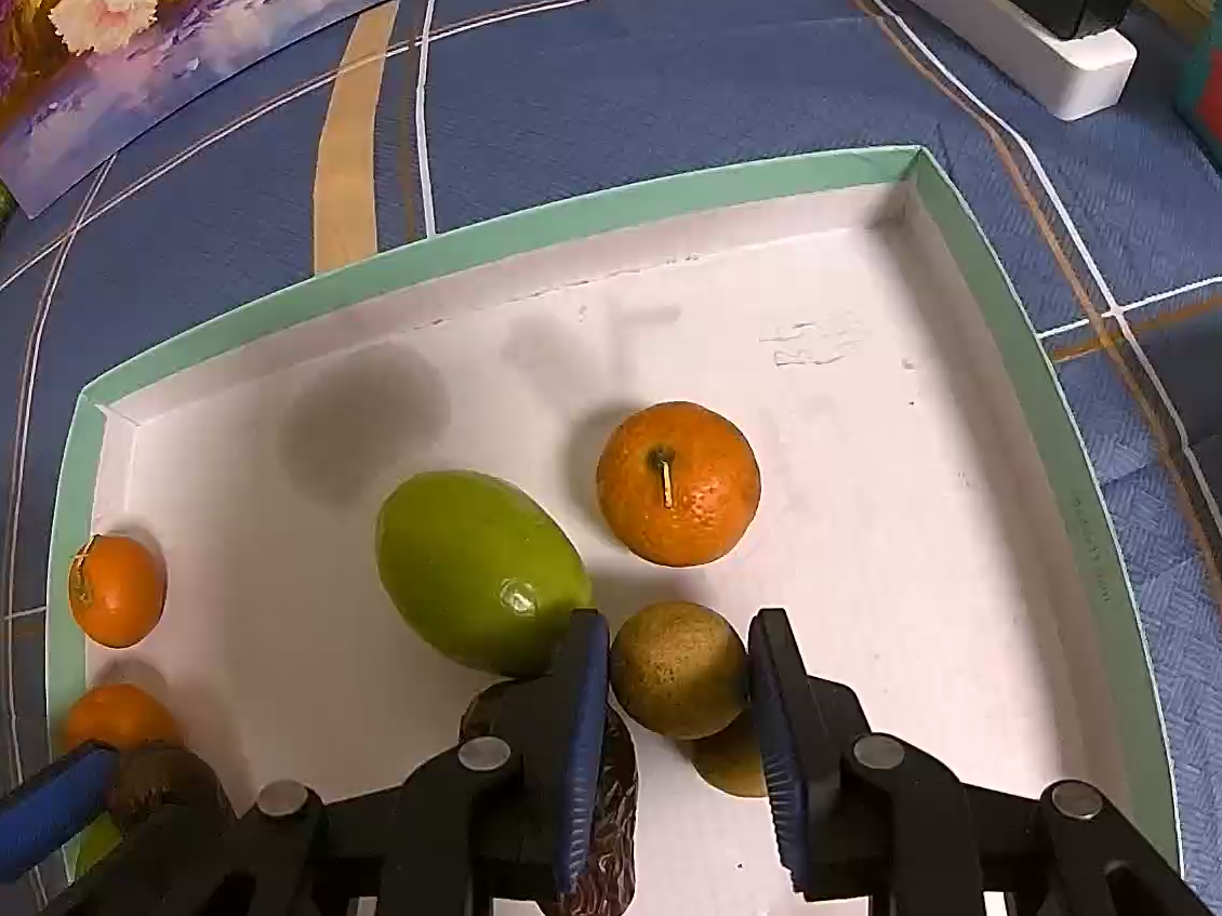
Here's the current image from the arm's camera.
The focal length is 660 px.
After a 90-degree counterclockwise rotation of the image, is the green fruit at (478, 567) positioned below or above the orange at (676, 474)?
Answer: Below
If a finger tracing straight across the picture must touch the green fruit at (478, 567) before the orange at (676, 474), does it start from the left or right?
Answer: Left
